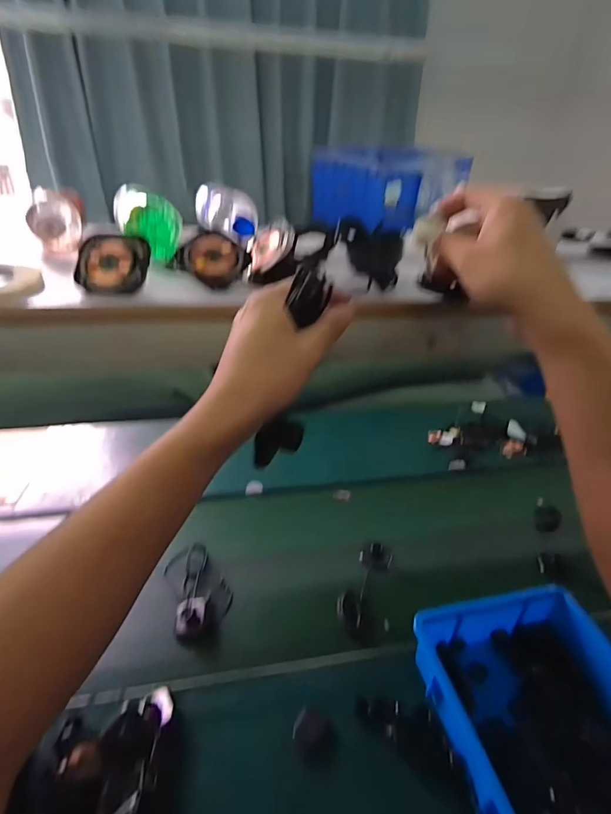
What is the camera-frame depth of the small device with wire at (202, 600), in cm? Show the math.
Opposite edges: (190, 545), (208, 638)
Actual size across the line of sight ~ 17.3 cm
Size in pixels = sqrt((208 - 190)**2 + (638 - 545)**2) = 95 px
Focal length ~ 410 px
Depth = focal length * actual size / size in pixels = 410 * 17.3 / 95 = 74.7 cm
